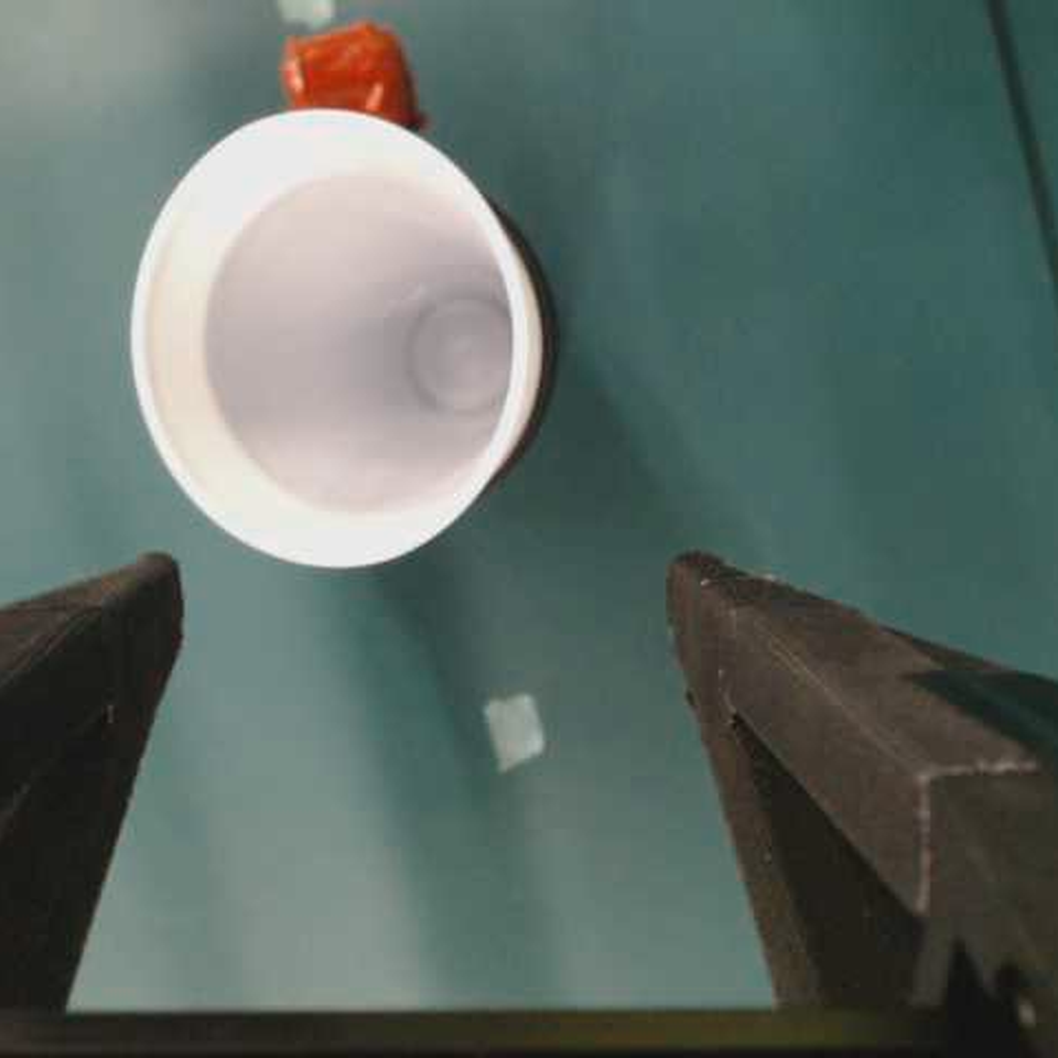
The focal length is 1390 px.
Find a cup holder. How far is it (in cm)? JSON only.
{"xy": [525, 331], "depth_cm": 24.0}
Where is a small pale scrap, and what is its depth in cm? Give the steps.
Pixel: (514, 730)
Edges: (506, 695), (525, 763)
Size in the image = sqrt((525 - 506)^2 + (763 - 695)^2) = 71 px
Actual size: about 1.8 cm
Distance = focal length * actual size / size in the image = 1390 * 1.8 / 71 = 35.2 cm
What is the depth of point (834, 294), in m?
0.330
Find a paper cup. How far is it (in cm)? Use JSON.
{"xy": [340, 331], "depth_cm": 30.6}
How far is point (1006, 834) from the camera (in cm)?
6.4
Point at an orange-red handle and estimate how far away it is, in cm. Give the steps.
Pixel: (349, 73)
Edges: (282, 56), (410, 78)
Size in the image = sqrt((410 - 282)^2 + (78 - 56)^2) = 130 px
Actual size: about 2.5 cm
Distance = focal length * actual size / size in the image = 1390 * 2.5 / 130 = 26.7 cm
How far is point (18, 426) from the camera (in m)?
0.345
